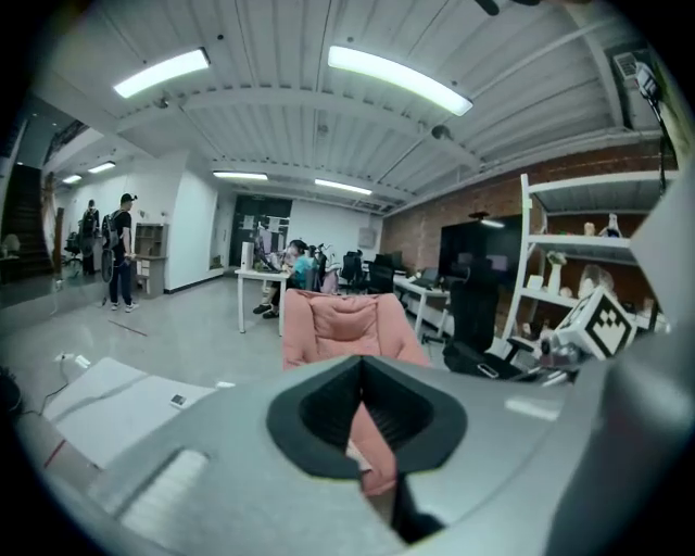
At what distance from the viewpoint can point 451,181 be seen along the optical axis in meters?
2.530

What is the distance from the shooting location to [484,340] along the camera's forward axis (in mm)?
1019

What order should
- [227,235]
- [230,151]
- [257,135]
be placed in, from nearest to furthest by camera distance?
[257,135] → [230,151] → [227,235]

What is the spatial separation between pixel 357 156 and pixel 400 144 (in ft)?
2.671

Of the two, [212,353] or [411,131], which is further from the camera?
[411,131]

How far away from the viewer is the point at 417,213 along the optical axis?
355.2 centimetres

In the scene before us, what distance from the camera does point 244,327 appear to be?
180.1cm

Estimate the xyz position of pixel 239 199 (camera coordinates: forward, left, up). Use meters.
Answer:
(4.232, 3.620, 2.423)

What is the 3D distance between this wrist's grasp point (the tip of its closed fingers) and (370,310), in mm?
755

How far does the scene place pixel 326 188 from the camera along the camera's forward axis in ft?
12.887

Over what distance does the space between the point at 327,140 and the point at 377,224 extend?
129.68 inches

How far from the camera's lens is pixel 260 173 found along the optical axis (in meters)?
2.570

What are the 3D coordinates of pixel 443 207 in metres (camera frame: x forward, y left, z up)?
(2.741, -1.653, 1.293)

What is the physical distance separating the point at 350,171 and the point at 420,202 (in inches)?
66.39

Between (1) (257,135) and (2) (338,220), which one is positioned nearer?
(1) (257,135)

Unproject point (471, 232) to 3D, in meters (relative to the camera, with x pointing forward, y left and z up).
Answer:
(1.753, -1.439, 0.542)

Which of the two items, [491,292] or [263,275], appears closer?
[491,292]

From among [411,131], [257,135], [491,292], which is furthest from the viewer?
[257,135]

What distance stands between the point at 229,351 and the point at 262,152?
3337 millimetres

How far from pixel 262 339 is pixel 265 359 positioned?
0.388 m

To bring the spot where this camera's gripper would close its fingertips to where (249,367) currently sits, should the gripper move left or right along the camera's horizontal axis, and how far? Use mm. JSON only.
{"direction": "left", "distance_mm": 928}

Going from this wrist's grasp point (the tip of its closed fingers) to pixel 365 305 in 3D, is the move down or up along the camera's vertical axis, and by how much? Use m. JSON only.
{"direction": "down", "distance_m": 0.098}

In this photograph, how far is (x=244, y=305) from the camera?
8.010ft

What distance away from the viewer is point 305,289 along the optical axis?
2.087 m

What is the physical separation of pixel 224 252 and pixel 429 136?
5.645m

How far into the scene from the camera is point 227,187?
11.823 ft

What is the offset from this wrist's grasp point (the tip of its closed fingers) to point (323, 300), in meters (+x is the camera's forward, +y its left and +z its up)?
(0.636, 0.157, -0.056)
